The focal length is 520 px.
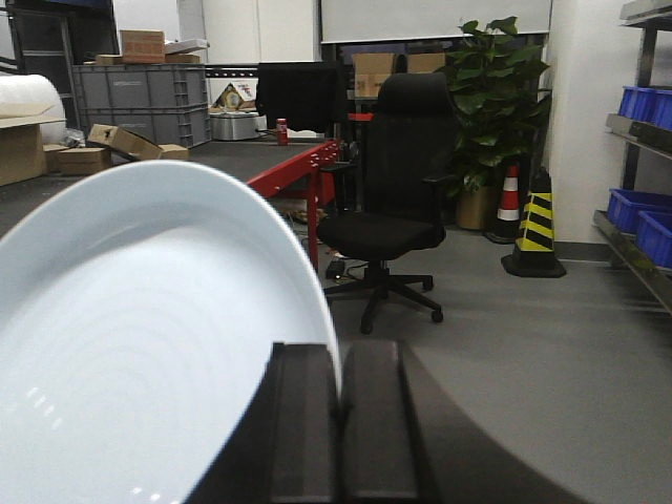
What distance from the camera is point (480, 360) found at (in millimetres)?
2093

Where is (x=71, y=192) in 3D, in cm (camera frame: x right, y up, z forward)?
(-9.7, 1.5, 19.2)

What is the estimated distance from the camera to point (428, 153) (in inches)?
95.80

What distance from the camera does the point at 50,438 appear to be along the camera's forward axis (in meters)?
0.164

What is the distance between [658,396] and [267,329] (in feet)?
6.911

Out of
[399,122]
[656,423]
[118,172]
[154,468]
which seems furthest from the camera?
[399,122]

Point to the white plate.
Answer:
(138,336)

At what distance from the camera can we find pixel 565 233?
293.2 cm

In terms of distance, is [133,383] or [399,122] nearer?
[133,383]

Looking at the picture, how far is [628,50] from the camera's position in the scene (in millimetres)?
2577

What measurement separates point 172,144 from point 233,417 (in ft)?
8.655

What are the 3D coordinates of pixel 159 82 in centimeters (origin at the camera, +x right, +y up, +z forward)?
(-86.2, 74.6, 256.5)

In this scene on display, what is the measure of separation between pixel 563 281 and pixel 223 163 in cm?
182.6

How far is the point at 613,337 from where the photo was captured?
7.234 ft

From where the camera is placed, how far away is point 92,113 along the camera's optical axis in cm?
259.9

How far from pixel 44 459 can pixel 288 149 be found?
2.504 metres

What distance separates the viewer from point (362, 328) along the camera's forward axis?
7.641ft

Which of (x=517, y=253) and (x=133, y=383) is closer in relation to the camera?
(x=133, y=383)
